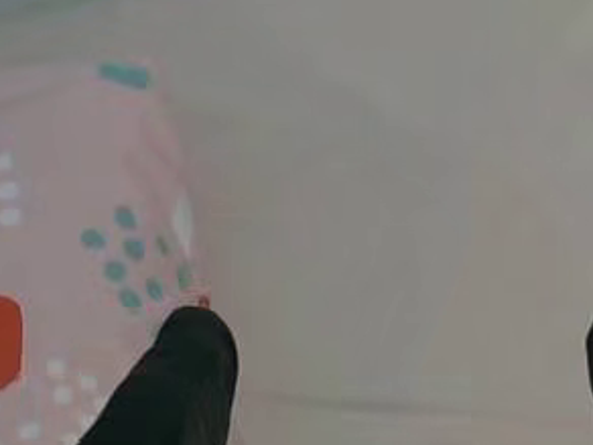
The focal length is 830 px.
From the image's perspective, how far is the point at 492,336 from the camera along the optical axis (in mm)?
491

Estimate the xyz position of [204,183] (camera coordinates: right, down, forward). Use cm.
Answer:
(-6.7, -2.8, 61.5)

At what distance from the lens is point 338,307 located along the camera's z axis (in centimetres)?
52.0

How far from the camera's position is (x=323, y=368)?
0.490m

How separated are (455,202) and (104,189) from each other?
245mm

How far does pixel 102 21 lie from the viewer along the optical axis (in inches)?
31.54

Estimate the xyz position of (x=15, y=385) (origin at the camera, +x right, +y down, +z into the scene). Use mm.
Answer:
(-117, 68, 352)

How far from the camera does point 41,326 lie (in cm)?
37.7

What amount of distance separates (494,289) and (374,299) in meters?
0.076

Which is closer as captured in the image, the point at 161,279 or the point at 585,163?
the point at 161,279

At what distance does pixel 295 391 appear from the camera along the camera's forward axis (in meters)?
0.481

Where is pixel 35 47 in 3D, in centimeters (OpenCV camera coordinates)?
(-24.3, -16.4, 78.6)

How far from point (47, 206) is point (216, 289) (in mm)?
142

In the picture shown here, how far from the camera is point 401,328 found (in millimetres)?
503

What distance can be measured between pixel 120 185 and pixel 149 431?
0.402 metres

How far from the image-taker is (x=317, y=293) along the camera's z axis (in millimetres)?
530

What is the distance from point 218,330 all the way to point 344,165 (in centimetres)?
51.5

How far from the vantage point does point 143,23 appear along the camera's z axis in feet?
2.596

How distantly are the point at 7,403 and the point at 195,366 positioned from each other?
0.926 ft
